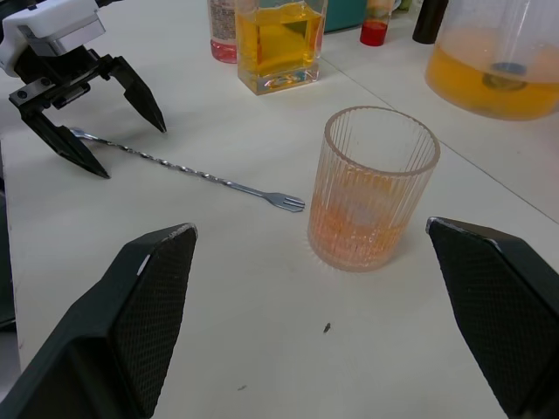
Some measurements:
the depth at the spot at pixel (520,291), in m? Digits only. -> 0.065
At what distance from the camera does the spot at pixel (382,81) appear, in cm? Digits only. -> 45.0
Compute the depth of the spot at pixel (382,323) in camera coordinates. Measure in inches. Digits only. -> 8.6
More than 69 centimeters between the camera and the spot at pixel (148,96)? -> No.
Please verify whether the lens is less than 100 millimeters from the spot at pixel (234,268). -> No.
